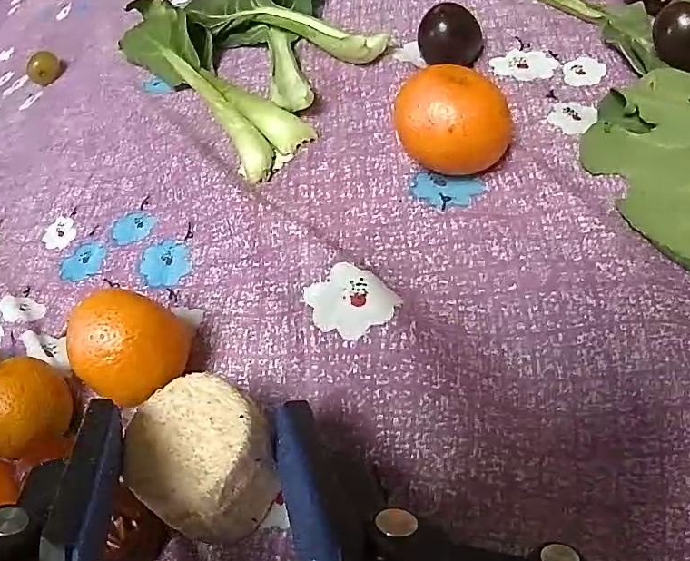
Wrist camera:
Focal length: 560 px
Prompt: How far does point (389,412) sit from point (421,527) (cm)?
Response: 5.3 cm

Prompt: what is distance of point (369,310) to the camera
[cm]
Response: 14.9 cm

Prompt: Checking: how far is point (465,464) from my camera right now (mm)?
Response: 124 mm

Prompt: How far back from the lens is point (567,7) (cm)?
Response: 21.0 cm

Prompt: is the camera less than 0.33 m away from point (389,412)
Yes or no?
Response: yes

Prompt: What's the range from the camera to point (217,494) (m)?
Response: 0.109 m

